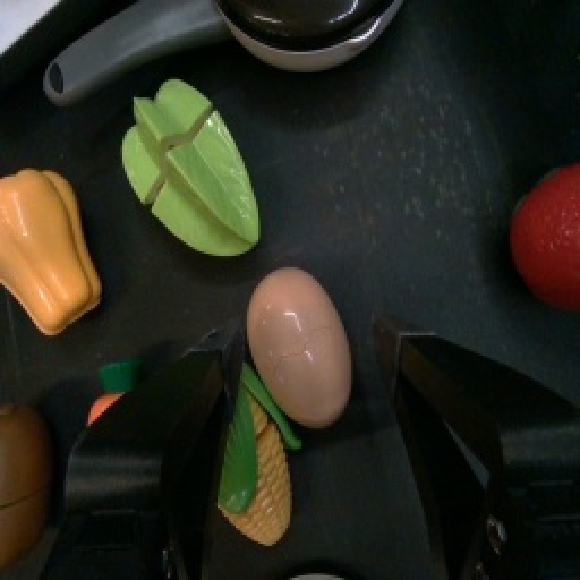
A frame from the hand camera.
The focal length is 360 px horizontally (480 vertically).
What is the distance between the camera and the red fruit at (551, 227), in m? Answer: Maybe 0.144 metres.
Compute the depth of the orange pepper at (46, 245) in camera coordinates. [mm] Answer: The orange pepper at (46, 245) sits about 177 millimetres away.
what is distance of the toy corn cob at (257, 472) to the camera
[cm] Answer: Its depth is about 14.6 centimetres.
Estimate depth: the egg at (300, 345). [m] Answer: About 0.153 metres.
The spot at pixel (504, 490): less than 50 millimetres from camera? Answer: No
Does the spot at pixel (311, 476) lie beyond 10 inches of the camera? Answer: No
